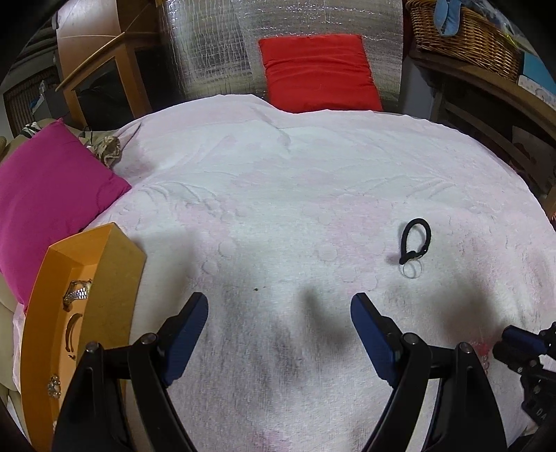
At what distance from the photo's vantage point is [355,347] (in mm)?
140

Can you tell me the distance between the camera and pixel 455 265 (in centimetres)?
16.2

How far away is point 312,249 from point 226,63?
908mm

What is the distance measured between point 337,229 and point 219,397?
189mm

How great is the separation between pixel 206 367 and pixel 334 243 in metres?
0.161

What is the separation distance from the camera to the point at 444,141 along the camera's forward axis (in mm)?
348

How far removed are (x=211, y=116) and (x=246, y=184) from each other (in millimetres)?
279

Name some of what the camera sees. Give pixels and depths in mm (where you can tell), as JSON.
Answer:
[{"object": "white towel", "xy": [278, 194], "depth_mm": 260}, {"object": "watch", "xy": [76, 292]}, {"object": "orange tray", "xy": [114, 271], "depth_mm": 157}]

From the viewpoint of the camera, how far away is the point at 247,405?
11.9cm

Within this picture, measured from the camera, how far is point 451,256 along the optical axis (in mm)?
169

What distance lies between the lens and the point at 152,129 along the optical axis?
424mm

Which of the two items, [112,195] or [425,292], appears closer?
[425,292]

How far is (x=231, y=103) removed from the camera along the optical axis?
0.447 meters

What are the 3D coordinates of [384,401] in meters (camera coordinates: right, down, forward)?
(0.078, 0.118, 0.107)

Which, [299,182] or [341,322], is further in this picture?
[299,182]

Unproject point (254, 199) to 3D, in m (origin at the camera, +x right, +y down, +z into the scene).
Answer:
(-0.029, -0.049, 0.261)

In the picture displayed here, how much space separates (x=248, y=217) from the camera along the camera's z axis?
24.1cm

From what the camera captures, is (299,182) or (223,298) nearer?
(223,298)
